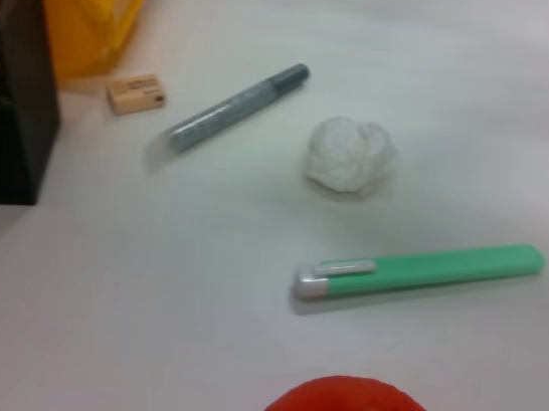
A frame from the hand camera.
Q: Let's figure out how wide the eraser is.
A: ~23 mm.
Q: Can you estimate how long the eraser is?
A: ~33 mm.
